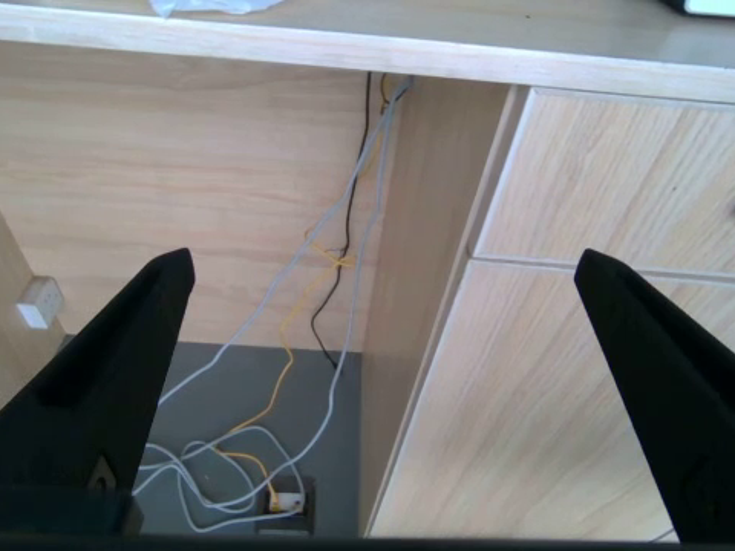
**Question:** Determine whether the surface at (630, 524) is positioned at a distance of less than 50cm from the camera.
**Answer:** No.

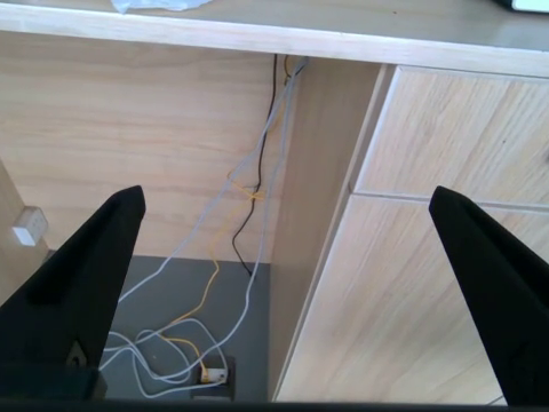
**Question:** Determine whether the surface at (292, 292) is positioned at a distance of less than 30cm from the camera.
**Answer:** No.

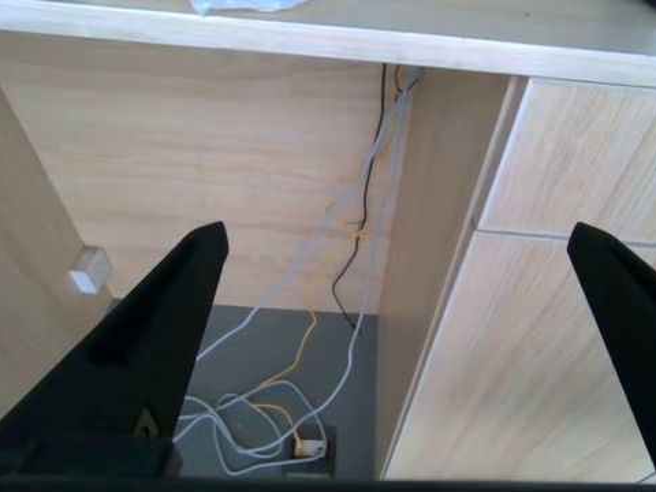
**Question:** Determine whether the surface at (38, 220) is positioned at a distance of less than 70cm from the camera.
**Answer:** No.

